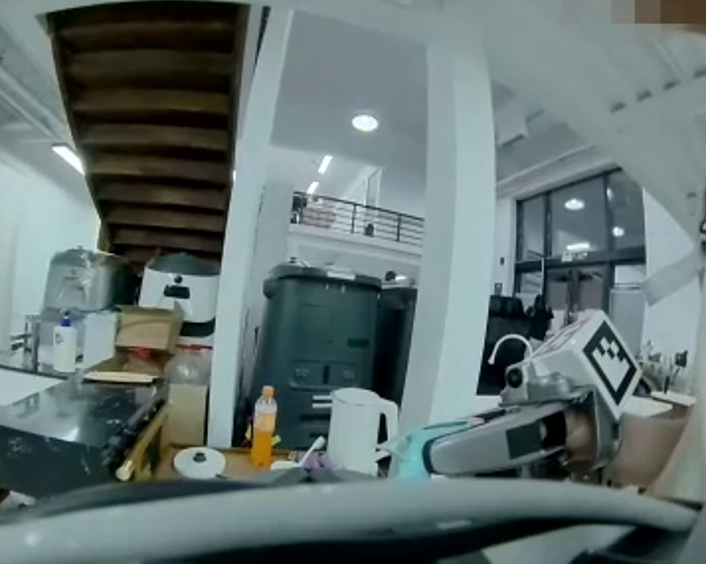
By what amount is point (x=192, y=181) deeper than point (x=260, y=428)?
Around 1.49 m, I think.
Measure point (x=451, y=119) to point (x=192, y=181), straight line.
Just about 2.00 m.
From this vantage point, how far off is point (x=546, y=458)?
Somewhere near 0.19 m.
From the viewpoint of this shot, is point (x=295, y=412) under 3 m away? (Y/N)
Y
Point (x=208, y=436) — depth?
1.00 m, roughly.
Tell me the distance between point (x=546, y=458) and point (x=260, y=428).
Looks like 0.73 m.
